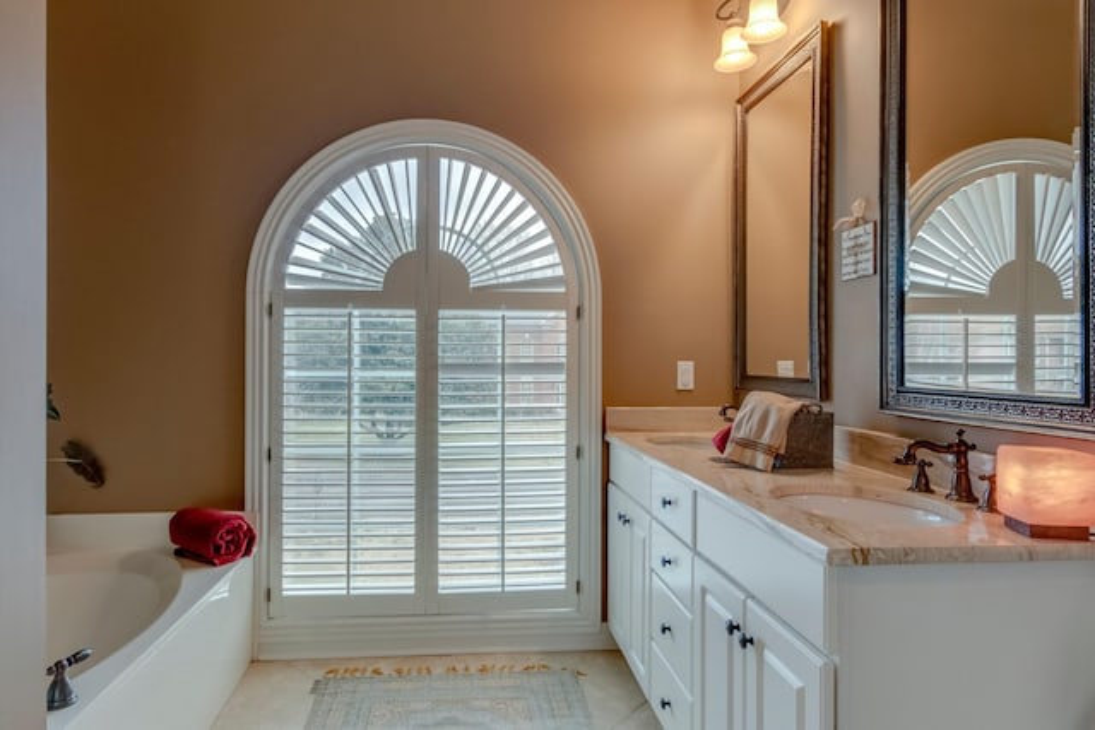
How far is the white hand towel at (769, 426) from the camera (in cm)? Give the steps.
Edge pixels: (776, 393), (745, 466)
True span ≈ 22.8 cm
Span in the image = √((776 − 745)² + (466 − 393)²) = 79 px
Focal length ≈ 640 px
Distance from the camera = focal length × true span ÷ span in the image = 640 × 22.8 ÷ 79 = 184.7 cm
